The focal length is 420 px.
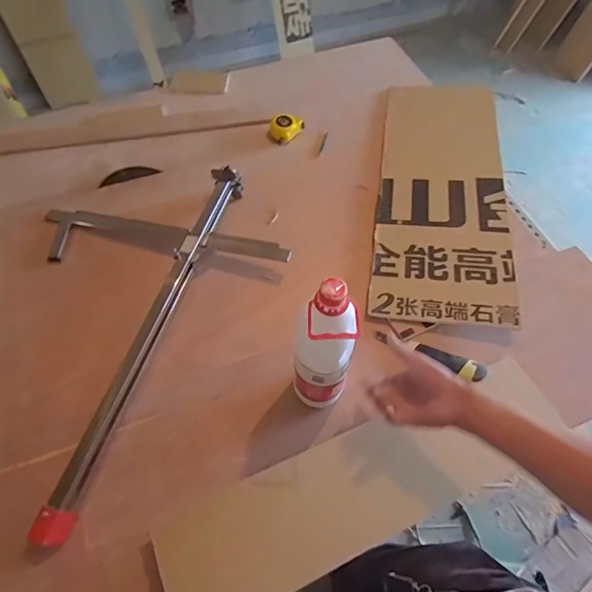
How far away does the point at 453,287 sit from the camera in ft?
2.638

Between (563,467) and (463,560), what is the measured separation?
0.211m

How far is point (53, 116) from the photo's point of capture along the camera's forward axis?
1058 mm

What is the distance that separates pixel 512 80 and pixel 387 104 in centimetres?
158.5

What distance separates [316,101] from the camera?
1076mm

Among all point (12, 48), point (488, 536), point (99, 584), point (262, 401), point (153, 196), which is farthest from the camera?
point (12, 48)

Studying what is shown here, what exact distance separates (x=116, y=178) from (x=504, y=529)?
4.742ft

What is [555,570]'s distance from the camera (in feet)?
3.878

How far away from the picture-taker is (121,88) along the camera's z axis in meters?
2.054

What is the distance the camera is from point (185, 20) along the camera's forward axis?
2024 mm

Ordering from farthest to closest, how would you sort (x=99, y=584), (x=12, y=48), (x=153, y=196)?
(x=12, y=48)
(x=153, y=196)
(x=99, y=584)

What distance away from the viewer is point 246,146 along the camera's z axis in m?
1.058

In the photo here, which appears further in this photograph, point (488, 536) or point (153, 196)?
point (488, 536)

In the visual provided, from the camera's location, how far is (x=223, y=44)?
2.116 meters

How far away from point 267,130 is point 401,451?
1057 mm

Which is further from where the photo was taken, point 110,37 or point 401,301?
point 110,37

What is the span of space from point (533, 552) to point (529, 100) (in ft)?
6.781

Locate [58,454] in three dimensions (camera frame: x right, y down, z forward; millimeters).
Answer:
(-381, 254, 670)

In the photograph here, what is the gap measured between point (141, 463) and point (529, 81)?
8.323 ft

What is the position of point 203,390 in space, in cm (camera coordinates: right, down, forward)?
(-16.1, 16.4, 72.8)

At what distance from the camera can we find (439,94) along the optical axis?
1047 millimetres

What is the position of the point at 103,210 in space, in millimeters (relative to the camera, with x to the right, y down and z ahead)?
(-425, -189, 922)

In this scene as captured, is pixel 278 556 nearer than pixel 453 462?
Yes
